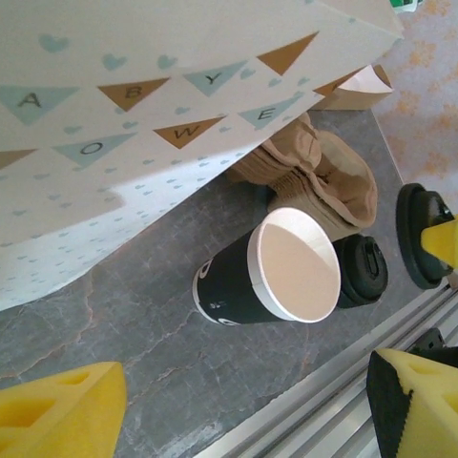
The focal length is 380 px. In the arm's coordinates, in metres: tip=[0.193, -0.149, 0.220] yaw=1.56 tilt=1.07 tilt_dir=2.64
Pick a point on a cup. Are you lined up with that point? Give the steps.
Cup: pixel (270, 278)
Going straight down, the gripper lands at: (37, 390)
Offset right in the image ≈ 0.109 m
Offset up in the image ≈ 0.070 m
Image right, in the arm's axes = (cos(yaw), sin(yaw)) = (cos(1.56), sin(1.56)) = (0.011, 1.000)
Image up, in the arm's axes = (-sin(yaw), cos(yaw)) = (-1.000, 0.011)
Move = offset right × image right + offset up × image up = 0.109 × (0.011, 1.000) + 0.070 × (-1.000, 0.011) = (-0.069, 0.110) m
New position = tip + move = (0.193, -0.149) + (-0.069, 0.110) = (0.124, -0.039) m
Length of the move = √((-0.069)² + 0.110²) = 0.130 m
Lined up (within 0.02 m)? 0.130 ≥ 0.02, so no
